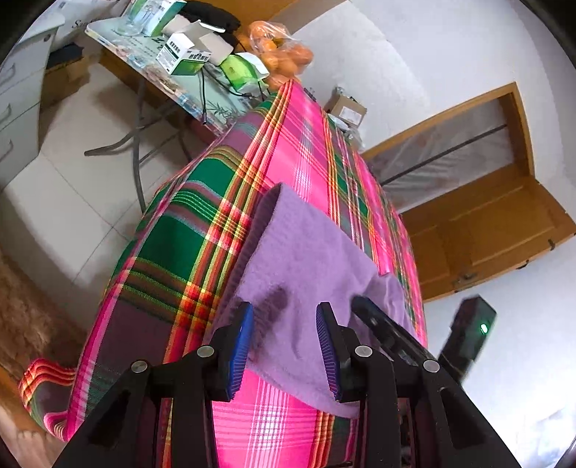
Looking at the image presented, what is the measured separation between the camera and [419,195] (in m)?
1.89

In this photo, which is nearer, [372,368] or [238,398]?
[372,368]

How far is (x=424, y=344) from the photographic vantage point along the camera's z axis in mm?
526

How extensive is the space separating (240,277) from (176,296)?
0.05 meters

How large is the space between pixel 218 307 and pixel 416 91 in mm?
1616

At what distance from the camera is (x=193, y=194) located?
156 millimetres

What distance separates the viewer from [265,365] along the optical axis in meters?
0.12

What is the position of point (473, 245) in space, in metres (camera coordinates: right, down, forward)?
(1.299, 0.051, 1.199)

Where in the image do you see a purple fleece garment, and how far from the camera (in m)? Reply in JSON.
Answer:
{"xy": [307, 246], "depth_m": 0.182}

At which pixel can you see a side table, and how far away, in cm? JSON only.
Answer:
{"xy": [155, 77], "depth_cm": 31.8}

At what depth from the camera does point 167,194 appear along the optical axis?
18.0 centimetres

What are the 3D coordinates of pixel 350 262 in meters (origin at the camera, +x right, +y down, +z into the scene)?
(0.065, 0.029, 0.230)

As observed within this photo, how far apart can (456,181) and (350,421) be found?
2.23 meters

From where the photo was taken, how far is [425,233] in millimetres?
1634

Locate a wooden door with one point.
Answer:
(491, 235)

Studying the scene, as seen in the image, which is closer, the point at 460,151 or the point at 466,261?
the point at 466,261

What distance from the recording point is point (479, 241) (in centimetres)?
117.5

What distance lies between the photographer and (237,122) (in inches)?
10.04

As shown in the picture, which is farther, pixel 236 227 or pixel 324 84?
pixel 324 84

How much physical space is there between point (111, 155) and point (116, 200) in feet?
0.73
